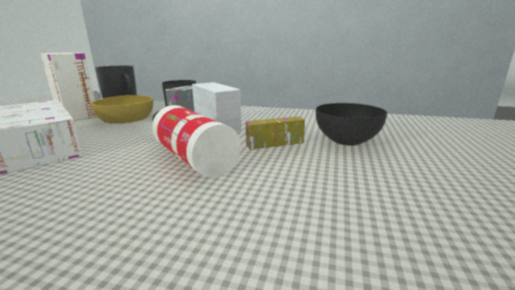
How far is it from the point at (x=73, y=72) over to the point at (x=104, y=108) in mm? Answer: 119 millimetres.
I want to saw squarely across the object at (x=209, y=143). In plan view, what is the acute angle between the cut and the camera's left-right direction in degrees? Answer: 38°.
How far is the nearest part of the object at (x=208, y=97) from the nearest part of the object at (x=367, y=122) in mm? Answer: 137 millimetres.
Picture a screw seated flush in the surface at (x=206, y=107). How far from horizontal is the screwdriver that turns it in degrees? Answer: 0°.
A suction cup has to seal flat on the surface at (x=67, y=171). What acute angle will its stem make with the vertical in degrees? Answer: 0°.
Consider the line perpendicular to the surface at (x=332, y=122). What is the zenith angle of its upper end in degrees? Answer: 85°.
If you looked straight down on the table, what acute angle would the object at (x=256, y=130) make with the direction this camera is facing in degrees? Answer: 73°.
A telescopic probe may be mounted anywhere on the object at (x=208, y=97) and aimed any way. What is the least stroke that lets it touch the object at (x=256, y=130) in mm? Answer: 63 millimetres.
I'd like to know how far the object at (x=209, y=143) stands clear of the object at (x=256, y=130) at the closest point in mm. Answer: 51 millimetres.
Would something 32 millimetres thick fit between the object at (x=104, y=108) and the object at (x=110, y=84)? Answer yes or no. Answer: No.
